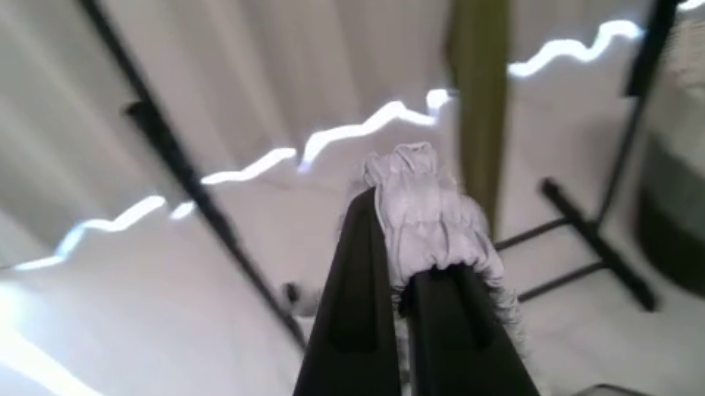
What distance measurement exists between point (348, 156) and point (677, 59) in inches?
33.37

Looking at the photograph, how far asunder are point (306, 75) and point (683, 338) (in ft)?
3.604

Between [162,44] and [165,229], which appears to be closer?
[162,44]

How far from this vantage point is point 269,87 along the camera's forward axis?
132.8cm

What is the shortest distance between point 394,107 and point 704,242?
0.910 metres

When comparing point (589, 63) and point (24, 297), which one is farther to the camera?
point (589, 63)

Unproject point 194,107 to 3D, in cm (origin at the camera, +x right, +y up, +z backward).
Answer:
(-43.2, 24.7, -131.6)

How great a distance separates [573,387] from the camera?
94.2cm

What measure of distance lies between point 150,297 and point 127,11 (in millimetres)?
718

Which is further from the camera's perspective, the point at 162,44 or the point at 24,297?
the point at 24,297

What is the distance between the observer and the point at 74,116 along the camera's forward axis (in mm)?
1202

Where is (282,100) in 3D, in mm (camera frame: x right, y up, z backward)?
(-198, 277, -1372)

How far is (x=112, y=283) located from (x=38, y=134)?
0.438 m

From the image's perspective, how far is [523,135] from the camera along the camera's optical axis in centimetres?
140.7

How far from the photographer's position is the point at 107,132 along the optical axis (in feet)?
4.088

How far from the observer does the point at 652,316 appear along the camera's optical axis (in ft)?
3.275

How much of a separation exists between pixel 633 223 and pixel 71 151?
1.423 m

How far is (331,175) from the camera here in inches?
56.72

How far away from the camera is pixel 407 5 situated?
4.230 ft

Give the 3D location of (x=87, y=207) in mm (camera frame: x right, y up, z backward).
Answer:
(-793, -29, -1420)

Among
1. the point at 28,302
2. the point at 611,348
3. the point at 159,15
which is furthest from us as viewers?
the point at 28,302

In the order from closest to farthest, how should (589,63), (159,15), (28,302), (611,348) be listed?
(611,348), (159,15), (28,302), (589,63)

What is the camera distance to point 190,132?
1363 millimetres
